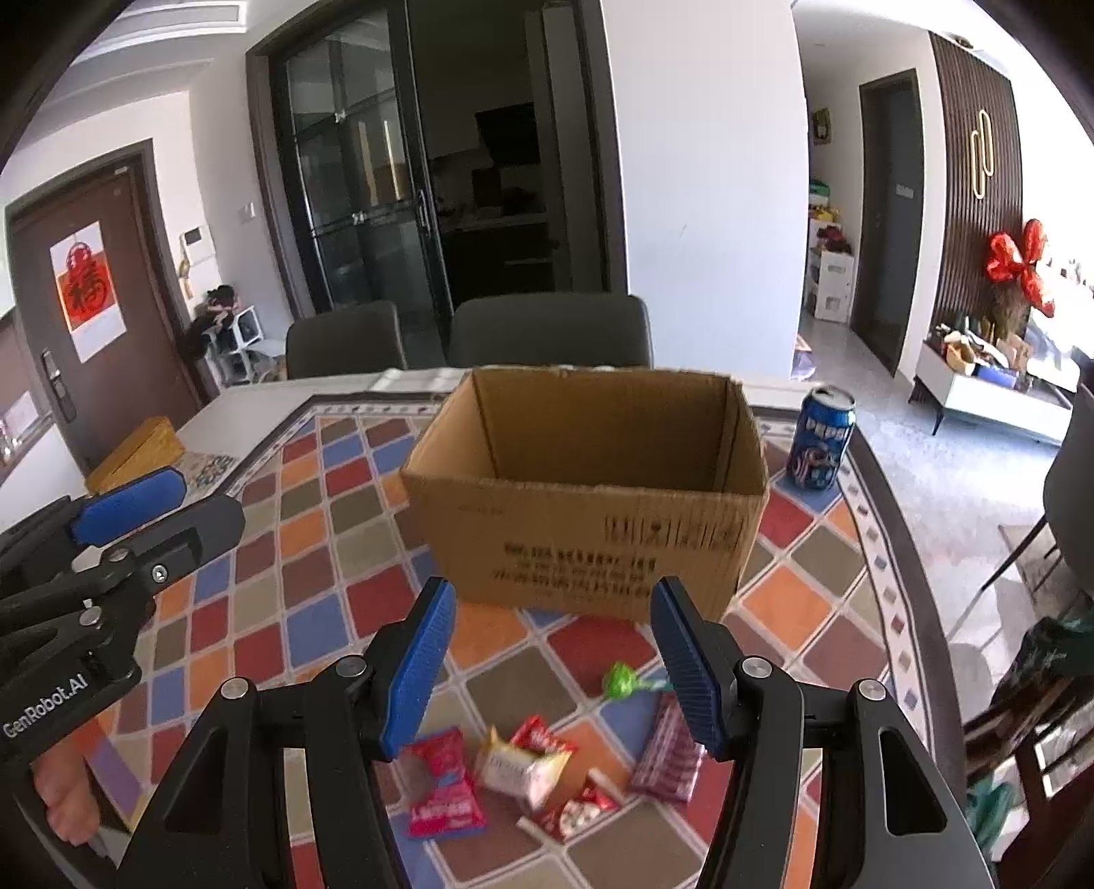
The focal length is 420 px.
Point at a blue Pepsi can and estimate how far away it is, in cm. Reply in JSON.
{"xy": [820, 438], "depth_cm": 36.6}
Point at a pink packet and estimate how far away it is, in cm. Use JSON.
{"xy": [444, 786], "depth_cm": 21.6}
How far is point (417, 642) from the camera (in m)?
0.087
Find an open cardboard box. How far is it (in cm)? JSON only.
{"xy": [588, 506], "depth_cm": 23.9}
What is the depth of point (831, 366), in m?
2.175
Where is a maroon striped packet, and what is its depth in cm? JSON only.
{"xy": [670, 749], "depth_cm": 23.1}
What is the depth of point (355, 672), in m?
0.073
